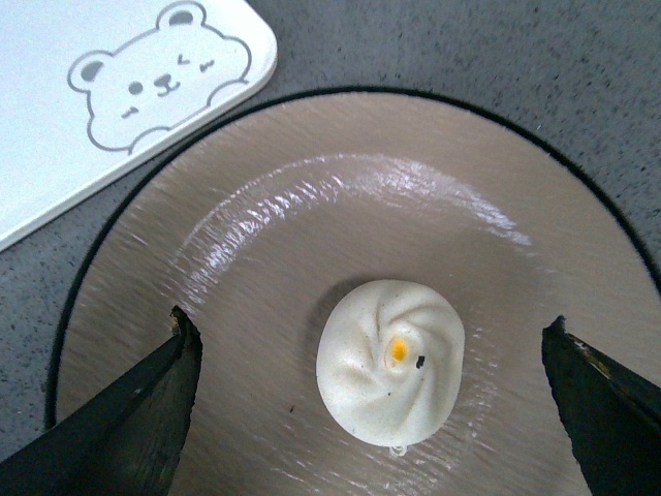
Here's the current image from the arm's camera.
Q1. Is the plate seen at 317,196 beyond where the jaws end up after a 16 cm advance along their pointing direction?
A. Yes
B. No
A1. B.

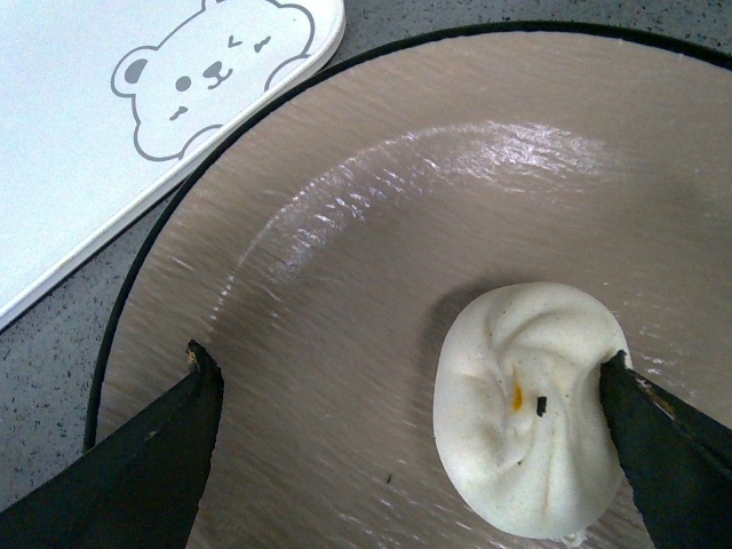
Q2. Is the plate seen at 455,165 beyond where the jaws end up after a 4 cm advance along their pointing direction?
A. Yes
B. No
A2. A.

